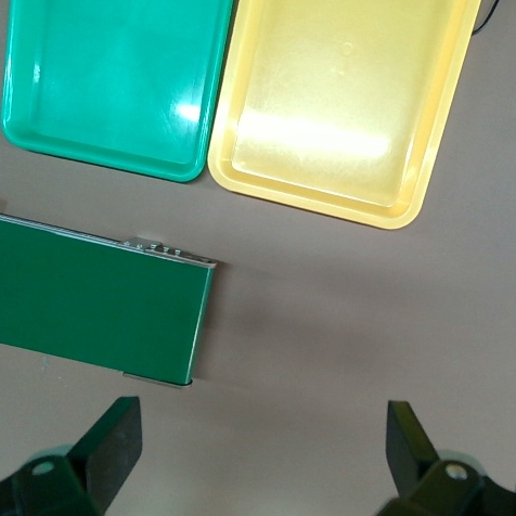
Operator: how far is the hand from the tray seen at [339, 82] at the finger tips
1. 0.840 metres 2. 0.446 metres
Robot: 2
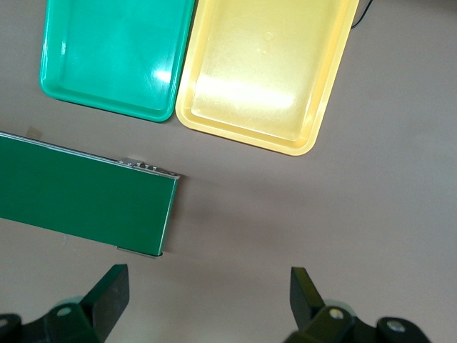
Operator: how far is the hand from the tray seen at [262, 60] at the finger tips
1. 0.444 metres 2. 0.205 metres 3. 0.095 metres 4. 0.964 metres
Robot: 1
